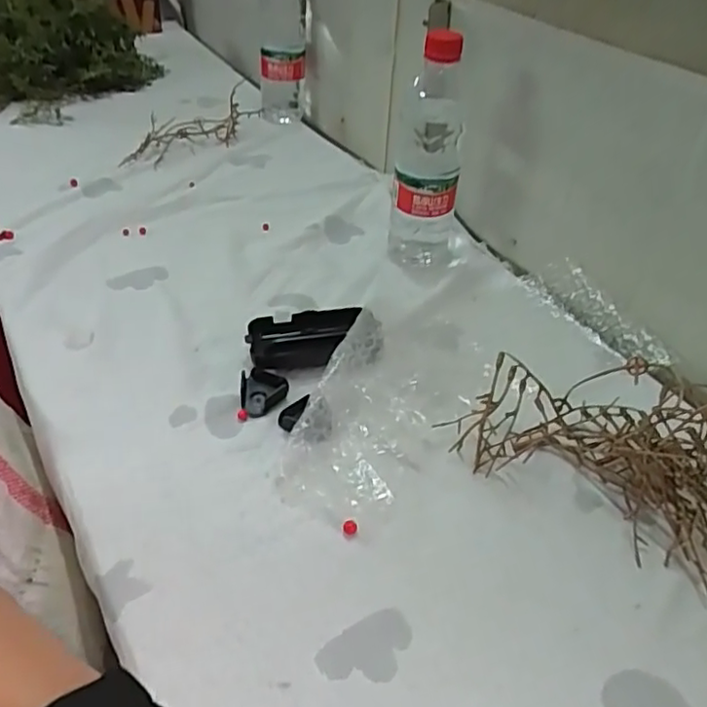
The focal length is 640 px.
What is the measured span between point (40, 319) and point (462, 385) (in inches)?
15.08

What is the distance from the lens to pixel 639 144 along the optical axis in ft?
1.738

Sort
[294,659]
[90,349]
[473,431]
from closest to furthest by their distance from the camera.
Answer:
[294,659] < [473,431] < [90,349]

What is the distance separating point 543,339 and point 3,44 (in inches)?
36.22

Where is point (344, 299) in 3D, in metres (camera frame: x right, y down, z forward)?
(-0.009, -0.052, 0.617)

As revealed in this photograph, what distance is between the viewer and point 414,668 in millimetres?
356

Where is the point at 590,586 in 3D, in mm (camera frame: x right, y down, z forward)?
(149, 146, 399)

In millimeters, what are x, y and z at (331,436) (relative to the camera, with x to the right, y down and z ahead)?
(-16, 60, 461)

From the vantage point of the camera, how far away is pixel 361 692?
1.133 ft

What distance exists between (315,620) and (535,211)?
1.538ft

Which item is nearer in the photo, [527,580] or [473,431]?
[527,580]

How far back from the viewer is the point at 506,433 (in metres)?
0.458

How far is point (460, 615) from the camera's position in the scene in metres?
0.380

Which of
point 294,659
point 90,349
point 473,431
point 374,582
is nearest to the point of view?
point 294,659

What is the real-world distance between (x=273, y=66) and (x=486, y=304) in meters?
0.511

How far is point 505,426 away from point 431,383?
0.257ft

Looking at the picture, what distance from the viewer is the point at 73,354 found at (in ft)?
1.788

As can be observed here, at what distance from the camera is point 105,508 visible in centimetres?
42.2

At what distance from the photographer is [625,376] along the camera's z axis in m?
0.470

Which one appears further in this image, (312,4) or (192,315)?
(312,4)

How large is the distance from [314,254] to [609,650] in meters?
0.452

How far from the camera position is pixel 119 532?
408mm

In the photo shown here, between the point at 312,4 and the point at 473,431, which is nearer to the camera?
the point at 473,431
